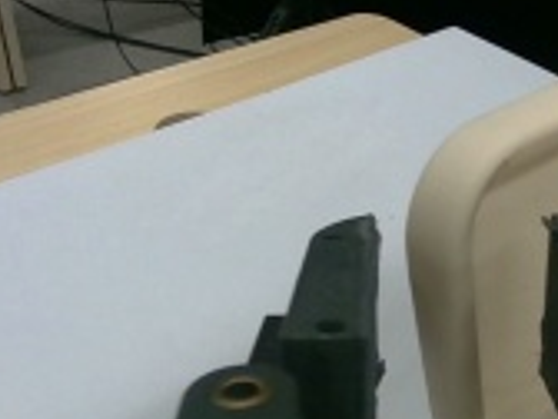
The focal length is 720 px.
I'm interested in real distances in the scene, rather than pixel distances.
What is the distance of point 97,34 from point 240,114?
1664 millimetres

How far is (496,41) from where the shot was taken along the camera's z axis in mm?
1212

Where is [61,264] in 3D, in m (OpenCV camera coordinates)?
(-0.098, 0.026, 0.354)

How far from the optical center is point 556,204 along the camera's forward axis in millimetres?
119

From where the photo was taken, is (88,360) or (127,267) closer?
(88,360)

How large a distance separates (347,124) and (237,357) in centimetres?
20.1

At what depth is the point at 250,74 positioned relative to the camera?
552 millimetres

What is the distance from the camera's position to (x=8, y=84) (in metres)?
1.783

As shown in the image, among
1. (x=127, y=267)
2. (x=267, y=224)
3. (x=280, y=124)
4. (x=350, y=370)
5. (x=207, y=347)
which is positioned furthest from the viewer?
(x=280, y=124)

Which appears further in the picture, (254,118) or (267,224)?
(254,118)

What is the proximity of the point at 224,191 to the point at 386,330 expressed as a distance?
12.9 centimetres

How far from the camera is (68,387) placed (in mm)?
297

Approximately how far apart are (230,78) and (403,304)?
26.8cm

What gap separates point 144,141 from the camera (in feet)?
1.435

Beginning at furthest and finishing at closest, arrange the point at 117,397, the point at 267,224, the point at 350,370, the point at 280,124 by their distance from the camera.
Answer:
the point at 280,124 → the point at 267,224 → the point at 117,397 → the point at 350,370

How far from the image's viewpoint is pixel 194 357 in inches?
12.19

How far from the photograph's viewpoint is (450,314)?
9.7 centimetres

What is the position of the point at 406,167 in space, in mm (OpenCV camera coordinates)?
(77, -25, 426)

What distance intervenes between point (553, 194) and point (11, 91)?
181.9 centimetres

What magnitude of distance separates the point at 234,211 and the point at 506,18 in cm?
94.4

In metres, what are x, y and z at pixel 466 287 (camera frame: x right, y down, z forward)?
(0.026, 0.011, 0.096)

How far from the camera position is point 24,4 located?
2.128 metres

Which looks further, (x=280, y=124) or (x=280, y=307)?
(x=280, y=124)
